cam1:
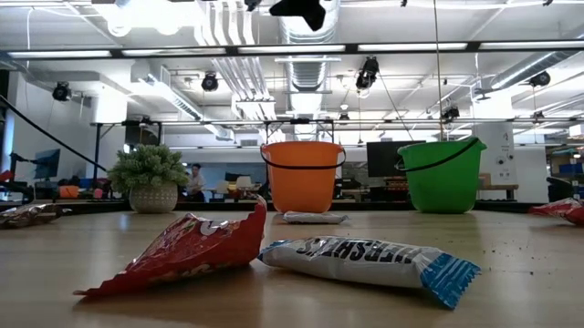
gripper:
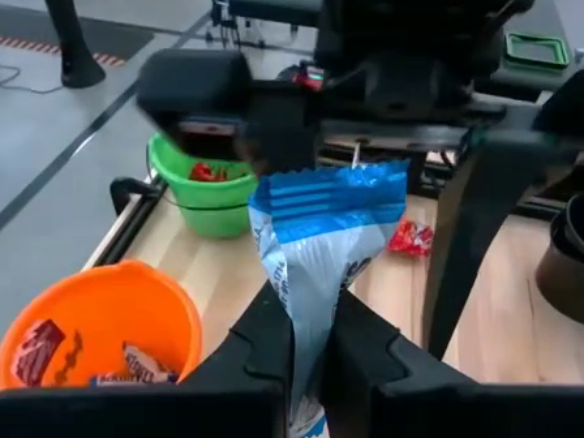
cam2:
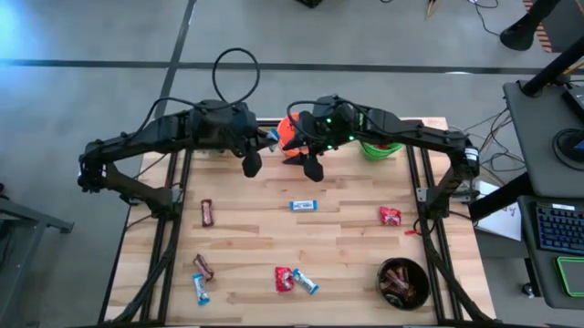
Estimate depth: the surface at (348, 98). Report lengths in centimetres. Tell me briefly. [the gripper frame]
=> I'd estimate 15.1 centimetres.
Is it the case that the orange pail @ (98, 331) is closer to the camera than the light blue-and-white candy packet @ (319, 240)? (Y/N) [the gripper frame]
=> N.
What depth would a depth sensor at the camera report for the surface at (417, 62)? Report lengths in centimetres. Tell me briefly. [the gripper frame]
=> 14.0 centimetres from the camera.
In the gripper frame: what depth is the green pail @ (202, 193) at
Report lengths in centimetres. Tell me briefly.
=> Estimated at 49.9 centimetres.
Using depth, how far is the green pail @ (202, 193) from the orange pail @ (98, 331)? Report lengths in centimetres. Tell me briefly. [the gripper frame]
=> That's roughly 19.1 centimetres.
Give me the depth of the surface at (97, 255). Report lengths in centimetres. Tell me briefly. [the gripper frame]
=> That's 54.5 centimetres.
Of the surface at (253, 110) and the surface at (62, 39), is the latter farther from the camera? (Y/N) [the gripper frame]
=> Y.
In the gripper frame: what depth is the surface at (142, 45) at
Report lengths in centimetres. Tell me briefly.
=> I'd estimate 276.4 centimetres.
